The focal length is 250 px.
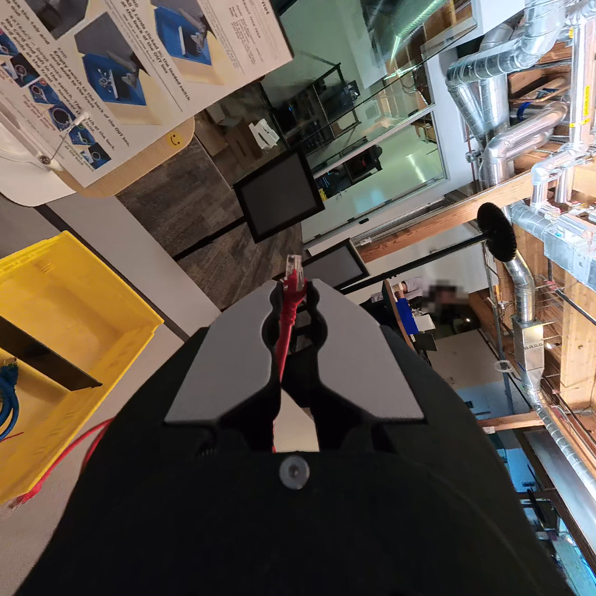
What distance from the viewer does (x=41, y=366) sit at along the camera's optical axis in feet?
1.224

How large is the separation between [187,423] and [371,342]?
0.201 feet

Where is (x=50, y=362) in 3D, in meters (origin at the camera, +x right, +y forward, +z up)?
(-0.359, 0.363, -0.093)

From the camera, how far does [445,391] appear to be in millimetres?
71

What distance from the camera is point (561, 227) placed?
2.215 metres

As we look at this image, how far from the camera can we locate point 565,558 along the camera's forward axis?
13.406 ft

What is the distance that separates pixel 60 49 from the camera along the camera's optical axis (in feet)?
1.100

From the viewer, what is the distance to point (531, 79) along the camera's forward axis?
9.271 ft

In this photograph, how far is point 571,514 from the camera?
12.863ft

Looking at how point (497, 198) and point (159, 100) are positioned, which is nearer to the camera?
point (159, 100)

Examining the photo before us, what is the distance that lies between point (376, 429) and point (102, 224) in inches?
27.76

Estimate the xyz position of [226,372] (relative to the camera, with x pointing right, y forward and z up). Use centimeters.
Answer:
(-2.2, 7.7, -2.3)

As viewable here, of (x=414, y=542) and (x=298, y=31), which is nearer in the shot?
(x=414, y=542)

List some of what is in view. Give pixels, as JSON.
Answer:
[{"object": "red cord", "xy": [287, 319]}]

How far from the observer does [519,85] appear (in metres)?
2.903

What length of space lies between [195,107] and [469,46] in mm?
3542

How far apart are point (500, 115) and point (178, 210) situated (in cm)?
327.9

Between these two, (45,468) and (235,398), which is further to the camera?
(45,468)
